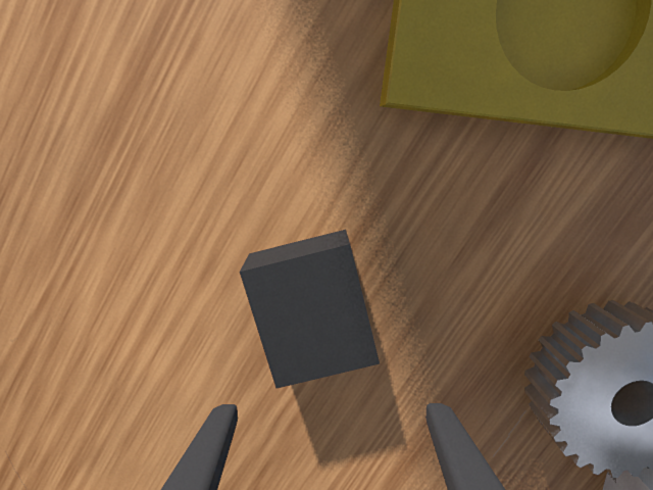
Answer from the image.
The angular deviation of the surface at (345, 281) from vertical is 90°.
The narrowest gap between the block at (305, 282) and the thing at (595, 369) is 0.052 m.
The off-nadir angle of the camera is 14°.
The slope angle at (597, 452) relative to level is 0°.
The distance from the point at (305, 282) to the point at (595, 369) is 0.087 m.
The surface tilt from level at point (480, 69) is 0°.
